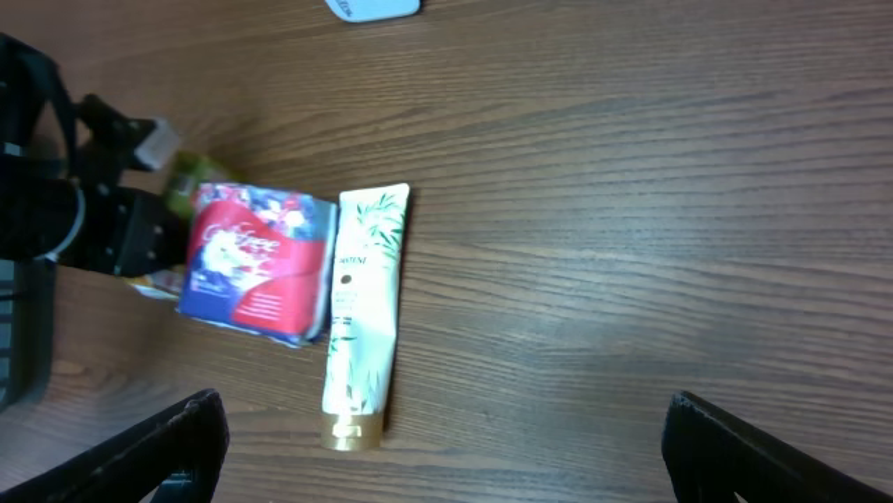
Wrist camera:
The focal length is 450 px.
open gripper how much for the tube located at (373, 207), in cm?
5.4 cm

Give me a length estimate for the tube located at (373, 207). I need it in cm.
20.8 cm

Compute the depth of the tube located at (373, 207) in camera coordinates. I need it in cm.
38.2 cm

